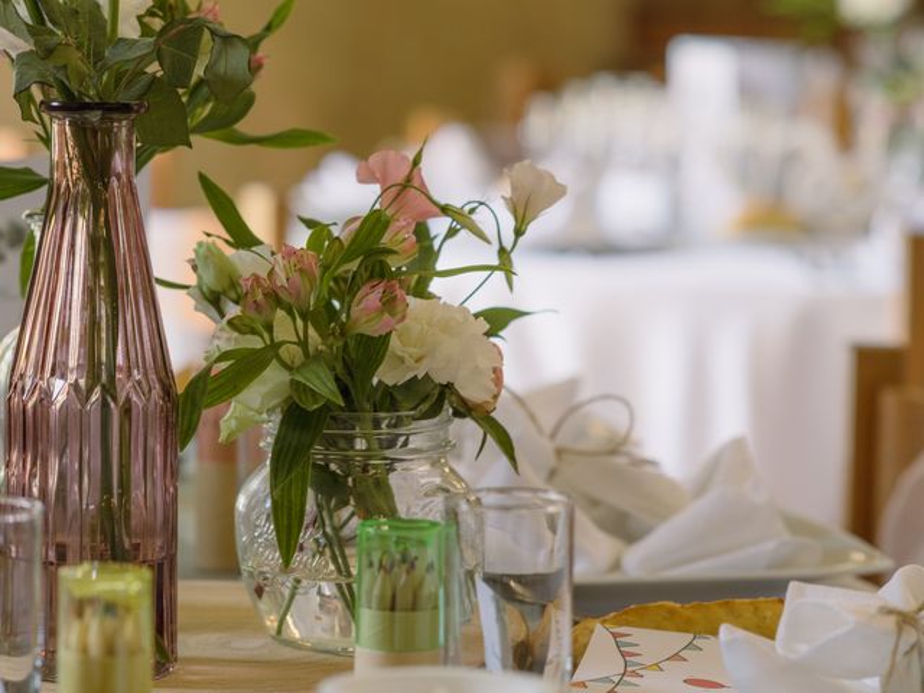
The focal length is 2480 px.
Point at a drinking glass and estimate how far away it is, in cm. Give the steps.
Position in the image: (511, 581)
Endpoints: (504, 488), (519, 670)
Apparent size = √((519 − 504)² + (670 − 488)²) = 183 px
Real size ≈ 7.6 cm
Distance from the camera = focal length × real size ÷ apparent size = 2480 × 7.6 ÷ 183 = 103.0 cm
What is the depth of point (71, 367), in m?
1.102
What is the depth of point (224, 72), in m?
1.102
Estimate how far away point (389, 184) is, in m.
1.134
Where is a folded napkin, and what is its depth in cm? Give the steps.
Position in the image: (635, 494)
Endpoints: (462, 425), (817, 563)
Apparent size = √((817 − 462)² + (563 − 425)²) = 381 px
Real size ≈ 22.4 cm
Distance from the camera = focal length × real size ÷ apparent size = 2480 × 22.4 ÷ 381 = 145.8 cm
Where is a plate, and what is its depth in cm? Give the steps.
Position in the image: (737, 583)
Endpoints: (575, 601), (881, 552)
Apparent size = √((881 − 575)² + (601 − 552)²) = 310 px
Real size ≈ 17.4 cm
Distance from the camera = focal length × real size ÷ apparent size = 2480 × 17.4 ÷ 310 = 139.2 cm
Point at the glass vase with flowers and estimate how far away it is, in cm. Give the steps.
Position in the image: (350, 381)
Endpoints: (267, 628), (419, 152)
Apparent size = √((419 − 267)² + (628 − 152)²) = 500 px
Real size ≈ 22.6 cm
Distance from the camera = focal length × real size ÷ apparent size = 2480 × 22.6 ÷ 500 = 112.1 cm
